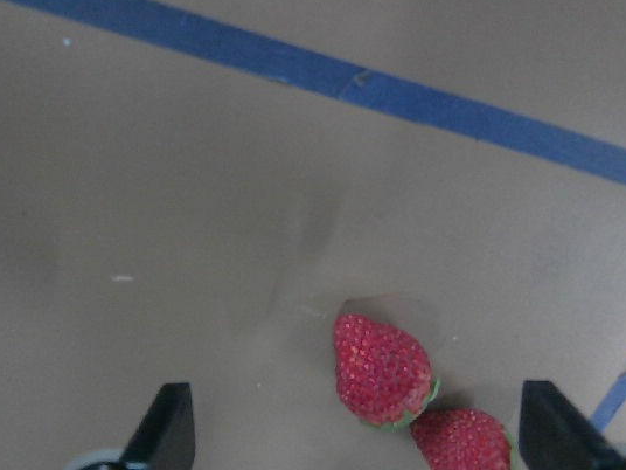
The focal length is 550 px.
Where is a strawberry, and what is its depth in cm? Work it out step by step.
Location: (388, 386)
Opposite edges: (336, 359), (434, 393)
Apparent size = sqrt((434 - 336)^2 + (393 - 359)^2) = 104 px
Physical size: about 3.3 cm
Depth = focal length * physical size / apparent size = 550 * 3.3 / 104 = 17.5 cm
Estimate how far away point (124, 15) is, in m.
0.129
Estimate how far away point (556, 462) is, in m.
0.121
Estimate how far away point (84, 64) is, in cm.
13.3
